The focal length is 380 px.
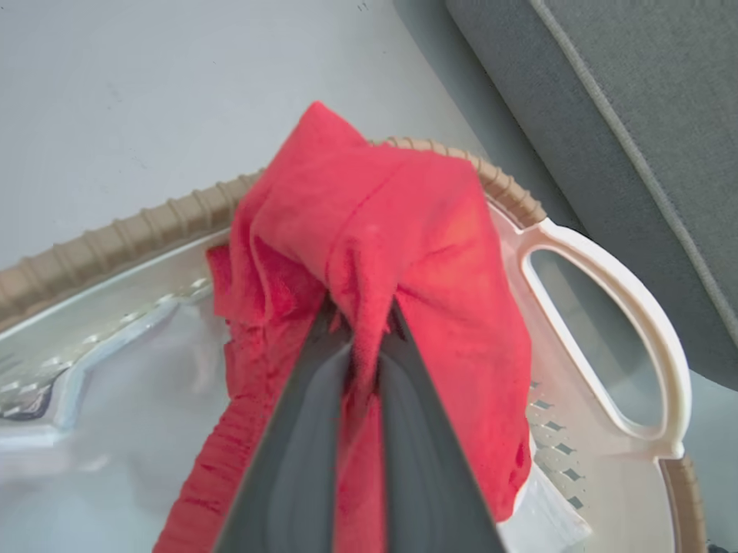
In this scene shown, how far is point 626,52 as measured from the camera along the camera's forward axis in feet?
0.831

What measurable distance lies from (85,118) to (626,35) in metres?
0.364

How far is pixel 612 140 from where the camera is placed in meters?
0.289

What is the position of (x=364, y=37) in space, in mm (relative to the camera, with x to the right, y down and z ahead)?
(-3, -234, 357)

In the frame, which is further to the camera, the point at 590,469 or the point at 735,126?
the point at 735,126

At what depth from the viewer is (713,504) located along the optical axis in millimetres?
444

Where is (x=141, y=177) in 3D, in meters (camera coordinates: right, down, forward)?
(-0.150, -0.066, 0.238)

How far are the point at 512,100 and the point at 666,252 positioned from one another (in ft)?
0.601

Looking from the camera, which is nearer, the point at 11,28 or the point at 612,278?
the point at 612,278

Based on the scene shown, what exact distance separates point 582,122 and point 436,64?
171 millimetres

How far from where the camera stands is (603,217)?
1.107 ft

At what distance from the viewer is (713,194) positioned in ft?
0.852

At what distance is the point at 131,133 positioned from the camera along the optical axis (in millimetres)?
240

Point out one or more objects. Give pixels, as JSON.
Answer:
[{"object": "red clothing", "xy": [393, 230]}]

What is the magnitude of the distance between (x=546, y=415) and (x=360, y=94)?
29.3 centimetres

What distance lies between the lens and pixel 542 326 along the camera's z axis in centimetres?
17.8

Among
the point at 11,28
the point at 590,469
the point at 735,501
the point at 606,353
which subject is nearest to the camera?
the point at 590,469

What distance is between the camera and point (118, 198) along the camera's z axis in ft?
0.751
